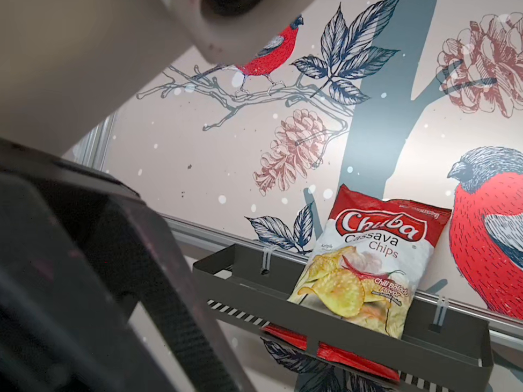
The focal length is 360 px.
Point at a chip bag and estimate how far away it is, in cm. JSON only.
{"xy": [379, 239], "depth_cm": 51.5}
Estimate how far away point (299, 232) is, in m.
0.66
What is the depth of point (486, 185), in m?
0.56
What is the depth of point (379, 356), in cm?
42.2
